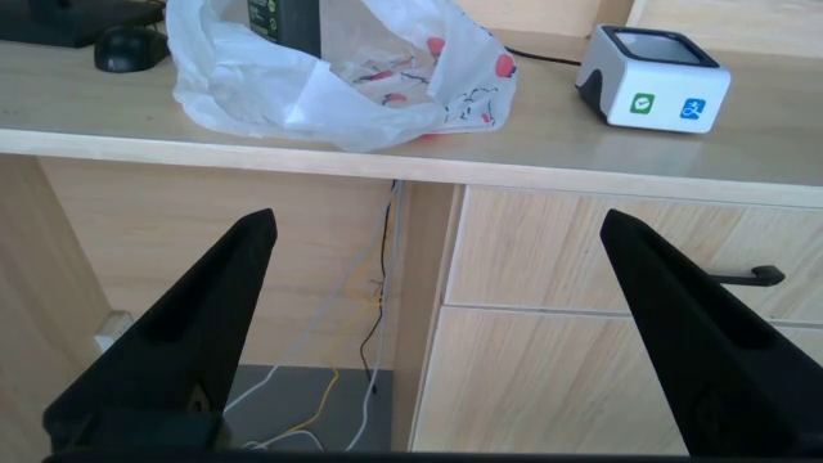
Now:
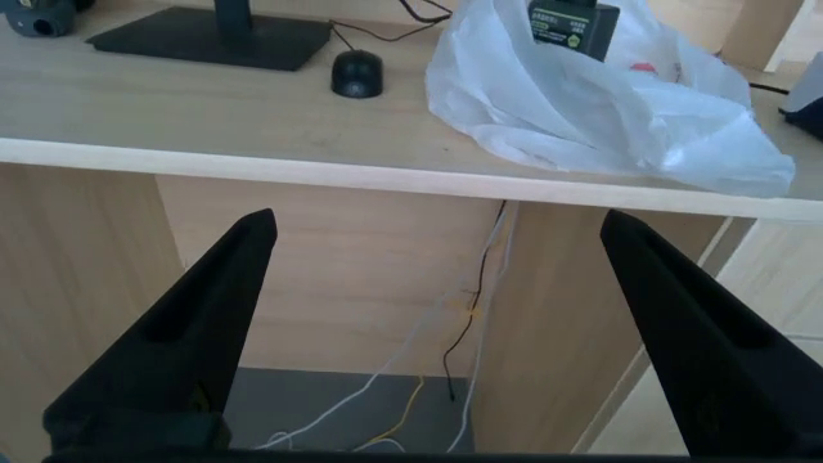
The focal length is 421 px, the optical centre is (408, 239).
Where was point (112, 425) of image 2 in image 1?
on the gripper
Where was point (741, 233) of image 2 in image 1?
[460, 201]
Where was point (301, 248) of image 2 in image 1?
[199, 237]
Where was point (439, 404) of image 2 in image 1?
[355, 396]
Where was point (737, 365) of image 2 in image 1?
on the gripper
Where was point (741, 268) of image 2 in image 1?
[475, 240]
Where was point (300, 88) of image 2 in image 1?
[66, 62]
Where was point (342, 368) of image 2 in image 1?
[264, 360]
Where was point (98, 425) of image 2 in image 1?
on the gripper
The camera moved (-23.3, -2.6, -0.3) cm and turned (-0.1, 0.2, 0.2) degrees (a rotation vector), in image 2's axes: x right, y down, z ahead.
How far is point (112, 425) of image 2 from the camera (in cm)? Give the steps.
Same point in image 1: it moves with the camera, so can't triangulate
Depth ≈ 6.3 cm
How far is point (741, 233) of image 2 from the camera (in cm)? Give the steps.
Same point in image 1: (460, 201)
Lens distortion: small
Without the rotation = (460, 201) rotated by (0.1, -0.2, -0.2) degrees = (458, 200)
Shift in x = 458 - 741 = -283 px
Pixels from centre = 458 - 408 = 50 px
Depth = (focal length * move right - pixels from centre * move ahead) / shift = (421 * (-23.3) - 50 * (-0.3)) / (-283) = (-9809.3 - (-15)) / (-283) = -9794.3 / (-283) = 34.6 cm
